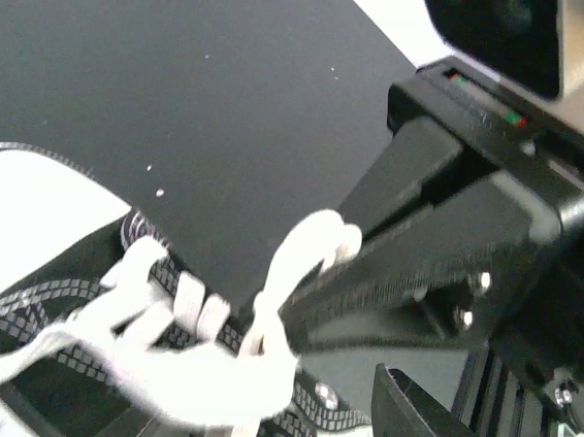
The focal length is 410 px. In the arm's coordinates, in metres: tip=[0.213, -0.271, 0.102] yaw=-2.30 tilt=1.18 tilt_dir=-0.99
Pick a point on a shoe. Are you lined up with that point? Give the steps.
Shoe: pixel (86, 324)
Where the gripper would land if it went straight down: (208, 432)
Gap right in the image ≈ -0.044 m
Gap up in the image ≈ 0.029 m
Image right, in the arm's axes = (cos(yaw), sin(yaw)) = (cos(-2.30), sin(-2.30)) = (-0.666, -0.746)
Image up, in the arm's axes = (-sin(yaw), cos(yaw)) = (0.746, -0.666)
Move = gap right × image right + gap up × image up = -0.044 × (-0.666, -0.746) + 0.029 × (0.746, -0.666) = (0.051, 0.014) m
New position = tip + move = (0.213, -0.271) + (0.051, 0.014) = (0.264, -0.257) m
Length of the move = √(0.051² + 0.014²) = 0.053 m
Lined up (within 0.02 m)? 0.053 ≥ 0.02, so no
